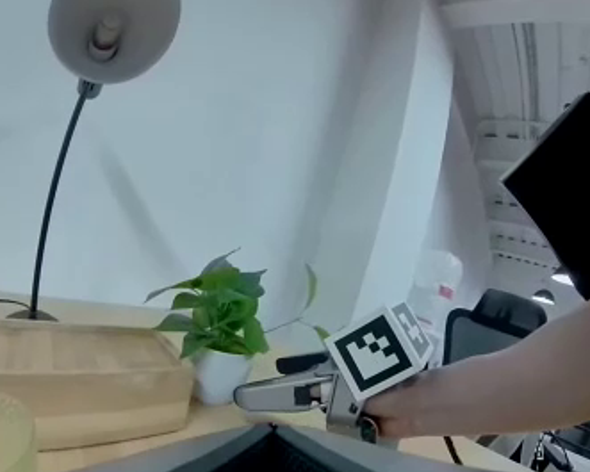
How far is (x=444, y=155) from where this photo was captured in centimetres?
213.5

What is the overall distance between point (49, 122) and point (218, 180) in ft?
1.465

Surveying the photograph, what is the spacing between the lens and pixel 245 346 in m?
0.318

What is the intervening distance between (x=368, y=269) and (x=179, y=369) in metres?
0.846

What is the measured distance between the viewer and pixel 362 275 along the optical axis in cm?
96.9

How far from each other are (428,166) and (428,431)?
1.298 meters

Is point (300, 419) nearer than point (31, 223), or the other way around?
point (300, 419)

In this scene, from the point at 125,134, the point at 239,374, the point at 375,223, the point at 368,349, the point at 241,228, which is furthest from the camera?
the point at 375,223

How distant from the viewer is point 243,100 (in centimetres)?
79.2

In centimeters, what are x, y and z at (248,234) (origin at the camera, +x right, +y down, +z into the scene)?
(-14.6, -0.8, 85.4)

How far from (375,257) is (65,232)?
3.136ft

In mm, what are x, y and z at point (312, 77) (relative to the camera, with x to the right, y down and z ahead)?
(73, -596, 986)

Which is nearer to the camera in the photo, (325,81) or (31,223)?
(31,223)

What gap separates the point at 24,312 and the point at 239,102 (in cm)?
75.4

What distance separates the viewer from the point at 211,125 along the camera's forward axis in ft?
2.389

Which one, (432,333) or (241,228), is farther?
(432,333)

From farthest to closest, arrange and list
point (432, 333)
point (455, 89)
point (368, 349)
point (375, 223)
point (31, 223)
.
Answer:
point (455, 89), point (432, 333), point (375, 223), point (31, 223), point (368, 349)

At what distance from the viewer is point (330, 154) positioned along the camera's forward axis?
1100 millimetres

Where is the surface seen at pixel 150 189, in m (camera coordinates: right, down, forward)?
(-0.352, -0.127, 0.625)

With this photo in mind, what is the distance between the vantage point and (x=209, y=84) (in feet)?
2.330

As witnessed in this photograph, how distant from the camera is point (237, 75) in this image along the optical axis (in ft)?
2.526

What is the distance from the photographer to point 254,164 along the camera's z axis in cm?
84.5

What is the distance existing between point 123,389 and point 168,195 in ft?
1.869
